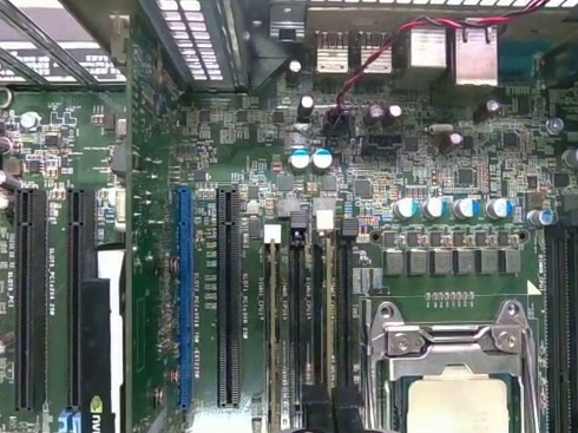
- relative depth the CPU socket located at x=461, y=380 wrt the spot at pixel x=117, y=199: 63 millimeters
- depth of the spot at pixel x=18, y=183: 197 millimeters
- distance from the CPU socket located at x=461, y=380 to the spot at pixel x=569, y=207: 87 millimeters
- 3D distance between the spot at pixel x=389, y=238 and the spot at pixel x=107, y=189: 122 millimeters
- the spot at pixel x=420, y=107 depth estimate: 206 millimeters
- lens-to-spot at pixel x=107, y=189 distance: 200 millimeters
